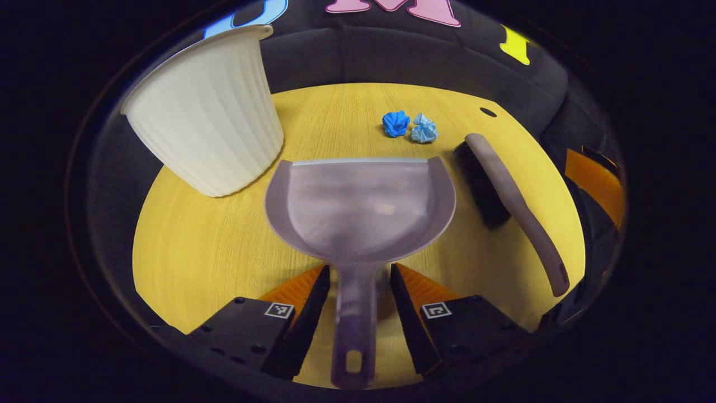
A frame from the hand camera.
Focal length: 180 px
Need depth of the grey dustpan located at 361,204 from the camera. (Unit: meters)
0.179 meters
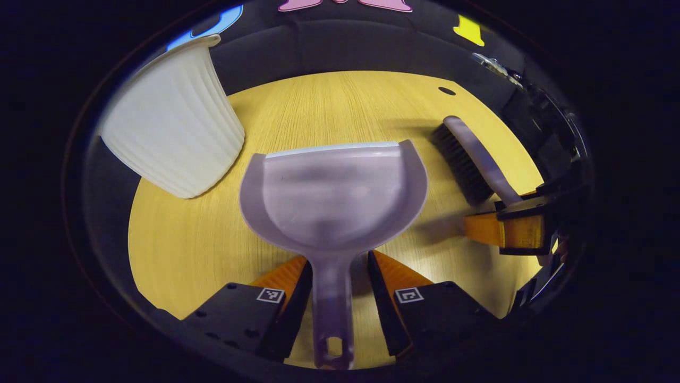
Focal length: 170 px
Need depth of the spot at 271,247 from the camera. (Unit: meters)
0.158 meters
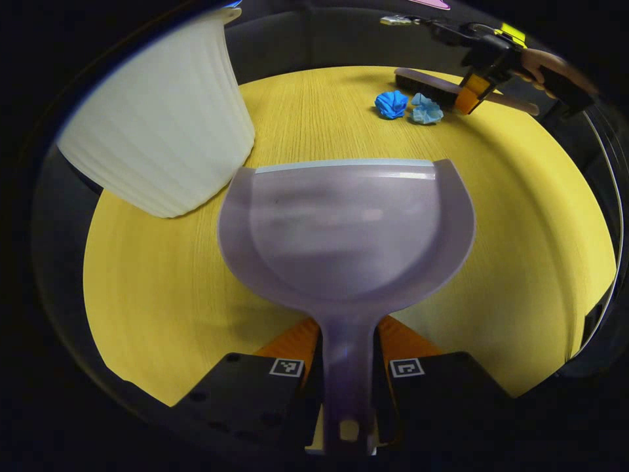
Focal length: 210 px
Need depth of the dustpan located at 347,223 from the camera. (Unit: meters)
0.169 meters
